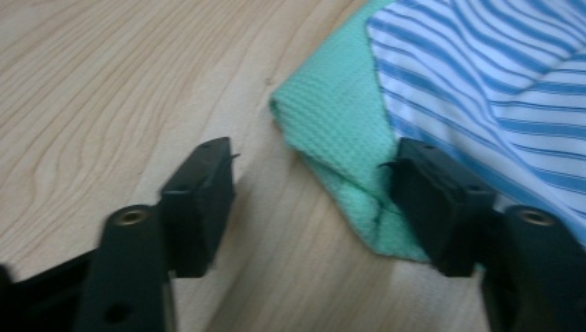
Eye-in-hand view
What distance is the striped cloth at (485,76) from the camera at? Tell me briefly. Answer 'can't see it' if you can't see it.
The z-distance from the camera to the striped cloth at (485,76) is 11.4 cm.
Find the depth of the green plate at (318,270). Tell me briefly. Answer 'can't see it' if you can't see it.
can't see it
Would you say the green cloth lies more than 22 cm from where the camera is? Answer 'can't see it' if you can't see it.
no
